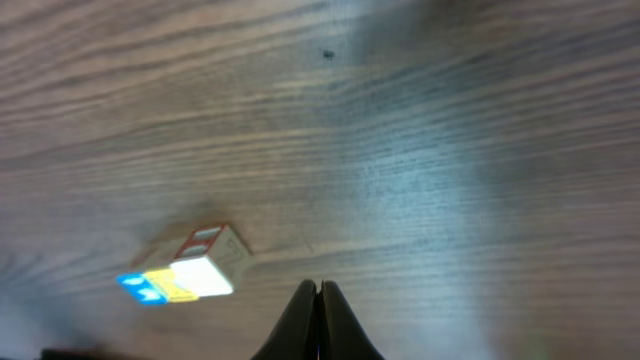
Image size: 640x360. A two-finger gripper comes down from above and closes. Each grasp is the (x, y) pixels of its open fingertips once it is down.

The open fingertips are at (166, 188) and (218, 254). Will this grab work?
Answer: No

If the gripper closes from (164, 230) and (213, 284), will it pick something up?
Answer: Yes

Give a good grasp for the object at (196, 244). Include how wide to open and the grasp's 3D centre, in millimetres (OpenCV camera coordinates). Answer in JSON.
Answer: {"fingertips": [[169, 227], [244, 279]], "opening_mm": 62, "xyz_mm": [-74, 51, 219]}

